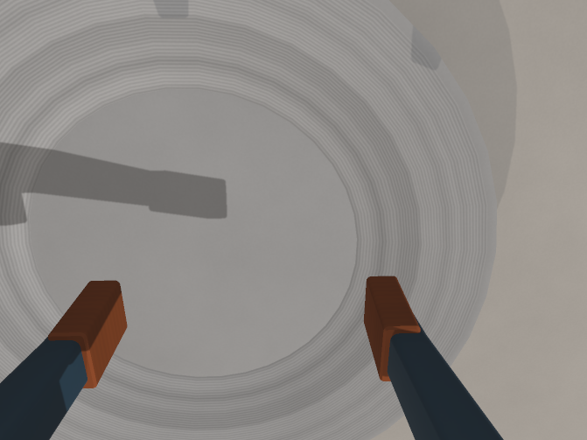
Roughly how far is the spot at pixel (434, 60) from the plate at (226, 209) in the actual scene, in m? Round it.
0.08m.
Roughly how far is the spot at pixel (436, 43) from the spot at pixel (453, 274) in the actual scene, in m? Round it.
0.08m.
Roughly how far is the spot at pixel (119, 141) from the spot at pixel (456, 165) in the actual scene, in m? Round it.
0.11m.
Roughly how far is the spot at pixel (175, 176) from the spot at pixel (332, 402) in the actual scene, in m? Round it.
0.11m.
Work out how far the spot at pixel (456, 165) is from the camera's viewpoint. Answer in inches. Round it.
6in.
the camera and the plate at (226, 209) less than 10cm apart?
No.
